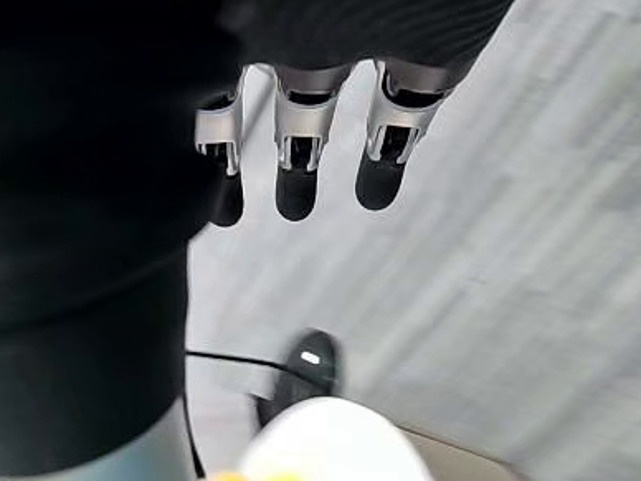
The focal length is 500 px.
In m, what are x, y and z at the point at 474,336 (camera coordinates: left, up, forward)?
(-0.302, -0.190, 1.021)

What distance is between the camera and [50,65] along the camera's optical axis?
0.039 meters

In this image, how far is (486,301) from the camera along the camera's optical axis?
40.60 inches

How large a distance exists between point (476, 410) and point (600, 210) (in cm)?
40.2

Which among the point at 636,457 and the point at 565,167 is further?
the point at 565,167

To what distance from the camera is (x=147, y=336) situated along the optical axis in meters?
0.066

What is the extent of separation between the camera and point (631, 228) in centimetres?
81.7

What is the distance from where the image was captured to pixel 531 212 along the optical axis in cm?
101.9

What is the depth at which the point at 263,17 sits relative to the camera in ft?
0.205

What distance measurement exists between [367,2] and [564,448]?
85.0 cm

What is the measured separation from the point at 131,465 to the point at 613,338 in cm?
84.0

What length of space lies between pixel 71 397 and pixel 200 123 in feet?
0.251

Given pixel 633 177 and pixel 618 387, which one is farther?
pixel 633 177

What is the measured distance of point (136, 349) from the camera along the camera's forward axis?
0.213ft

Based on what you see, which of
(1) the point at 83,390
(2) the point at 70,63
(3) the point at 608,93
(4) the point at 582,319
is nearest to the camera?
(2) the point at 70,63

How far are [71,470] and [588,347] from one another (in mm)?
860

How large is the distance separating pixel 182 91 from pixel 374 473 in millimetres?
710

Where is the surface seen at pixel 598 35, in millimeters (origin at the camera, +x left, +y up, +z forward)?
(-537, 398, 1051)

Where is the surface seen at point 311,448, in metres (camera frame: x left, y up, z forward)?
(0.014, -0.331, 0.787)

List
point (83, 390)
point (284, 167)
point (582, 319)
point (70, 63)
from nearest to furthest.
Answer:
point (70, 63), point (83, 390), point (284, 167), point (582, 319)

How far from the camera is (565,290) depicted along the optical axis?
876mm

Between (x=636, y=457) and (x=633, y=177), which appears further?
(x=633, y=177)

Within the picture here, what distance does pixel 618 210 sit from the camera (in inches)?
33.49
